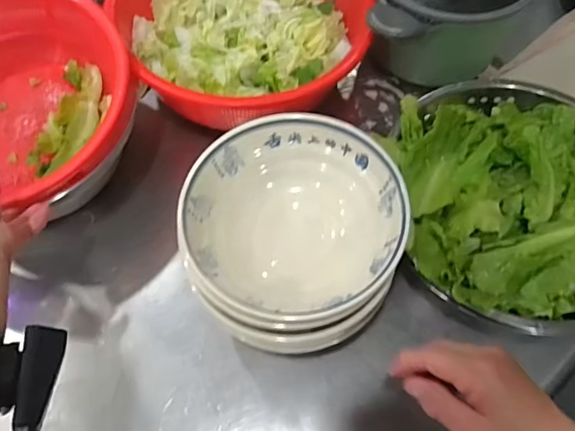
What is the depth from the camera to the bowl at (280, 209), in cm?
48.0
